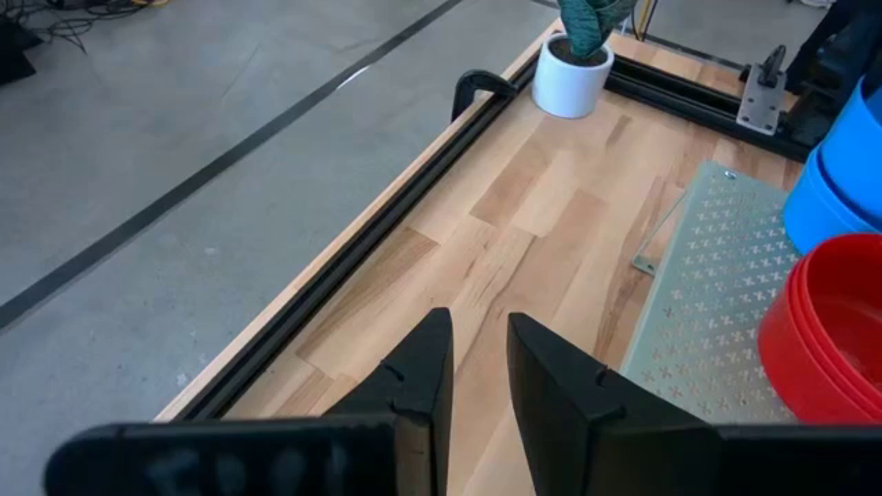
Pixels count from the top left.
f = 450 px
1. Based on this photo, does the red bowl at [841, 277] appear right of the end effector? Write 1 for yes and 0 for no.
1
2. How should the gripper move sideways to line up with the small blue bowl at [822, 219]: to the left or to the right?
right
